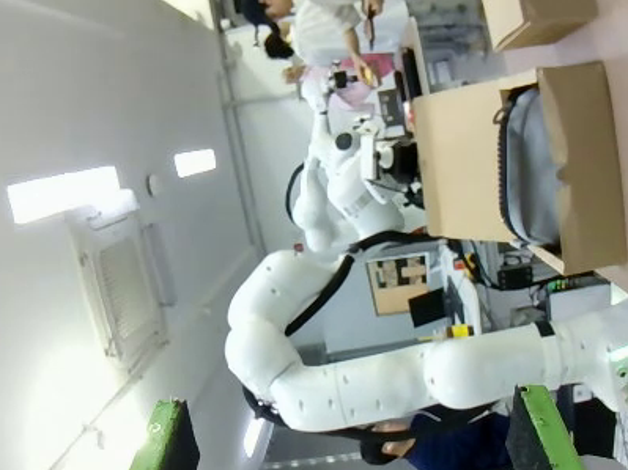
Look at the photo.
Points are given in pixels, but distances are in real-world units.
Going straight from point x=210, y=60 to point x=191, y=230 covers 7.0 ft.
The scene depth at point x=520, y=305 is 8.4 ft.
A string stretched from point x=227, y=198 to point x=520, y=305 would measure 11.1 ft.
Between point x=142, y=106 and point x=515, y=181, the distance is 11.2 ft.
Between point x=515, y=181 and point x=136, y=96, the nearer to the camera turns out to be point x=515, y=181.
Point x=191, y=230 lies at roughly 13.9 ft from the camera.
